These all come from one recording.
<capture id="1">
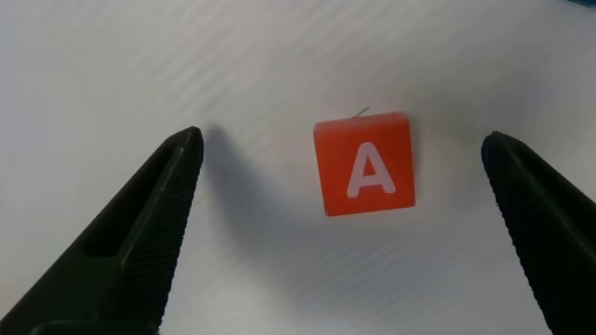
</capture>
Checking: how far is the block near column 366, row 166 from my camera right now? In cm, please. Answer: 11.8 cm
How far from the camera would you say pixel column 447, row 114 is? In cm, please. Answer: 12.5 cm
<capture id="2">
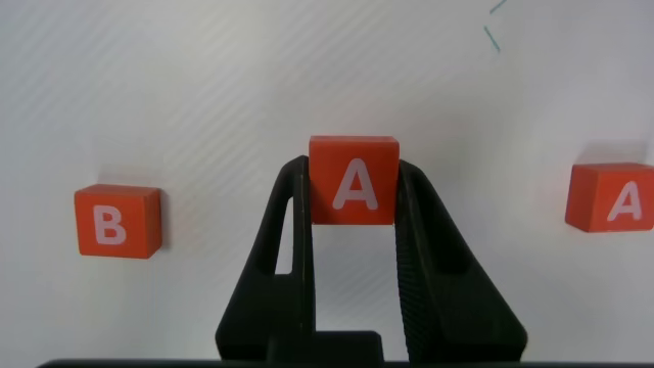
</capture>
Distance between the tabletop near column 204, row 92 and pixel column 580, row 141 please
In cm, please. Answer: 17.4 cm
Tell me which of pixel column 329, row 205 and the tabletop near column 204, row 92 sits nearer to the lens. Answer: pixel column 329, row 205
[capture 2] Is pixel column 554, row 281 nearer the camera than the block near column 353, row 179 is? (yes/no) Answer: no
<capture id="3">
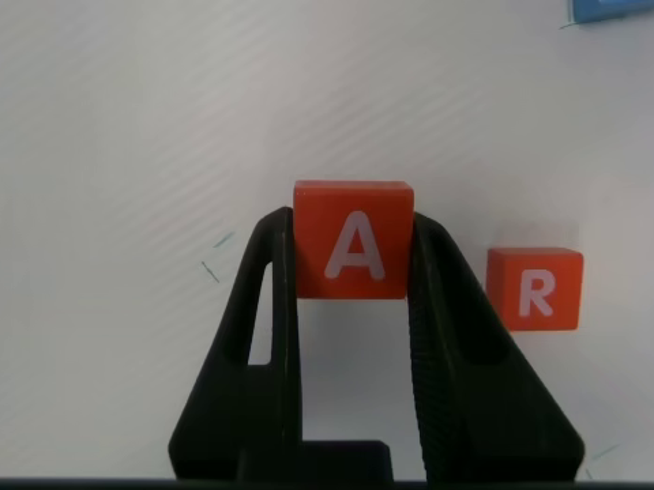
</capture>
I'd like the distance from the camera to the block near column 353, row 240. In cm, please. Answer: 11.3 cm
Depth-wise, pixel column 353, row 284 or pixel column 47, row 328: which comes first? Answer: pixel column 353, row 284
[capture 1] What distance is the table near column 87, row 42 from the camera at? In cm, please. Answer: 12.6 cm
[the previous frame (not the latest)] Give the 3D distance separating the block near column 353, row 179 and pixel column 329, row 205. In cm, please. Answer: 1.3 cm
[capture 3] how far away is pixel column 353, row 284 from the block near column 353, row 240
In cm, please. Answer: 1.2 cm
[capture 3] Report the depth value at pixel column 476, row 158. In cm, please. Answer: 16.8 cm
